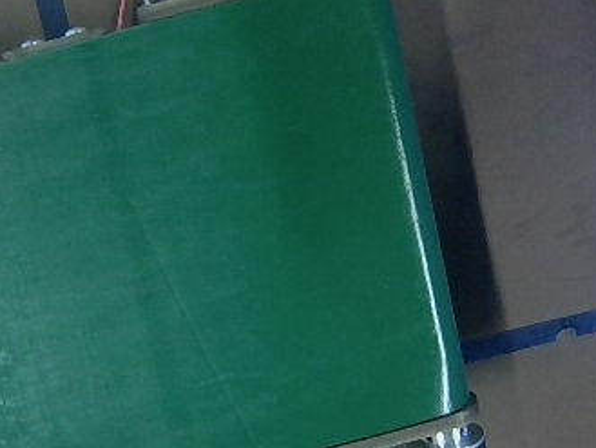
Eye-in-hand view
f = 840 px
The surface at x=183, y=22 and the surface at x=73, y=95 sit about 41 millimetres from each other.
In the real scene, the surface at x=480, y=57 and the surface at x=60, y=202 are separated by 183 millimetres, point to point.
Along the camera's viewing axis, the surface at x=366, y=48 is 277 millimetres out.
From where the picture was taken, the surface at x=35, y=443 is about 272 millimetres away.
The photo places the surface at x=480, y=57 at a depth of 356 millimetres.
The depth of the surface at x=73, y=95 is 263 millimetres.
The camera is separated from the surface at x=249, y=156 by 275 millimetres.
